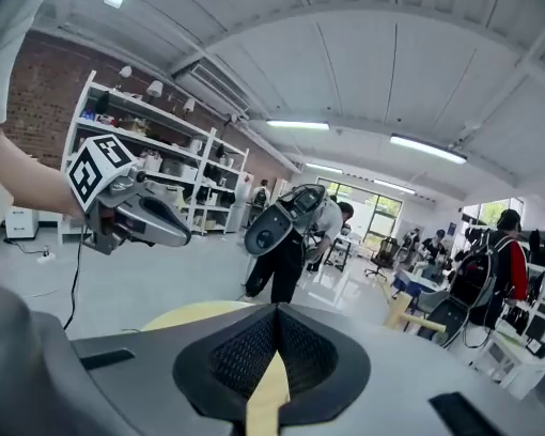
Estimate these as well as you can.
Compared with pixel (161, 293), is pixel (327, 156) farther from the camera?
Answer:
yes
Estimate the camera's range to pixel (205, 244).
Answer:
about 9.1 feet
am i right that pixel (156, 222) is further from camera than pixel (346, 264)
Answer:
no
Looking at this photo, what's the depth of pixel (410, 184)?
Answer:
about 10.8 feet
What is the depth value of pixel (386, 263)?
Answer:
about 11.2 feet
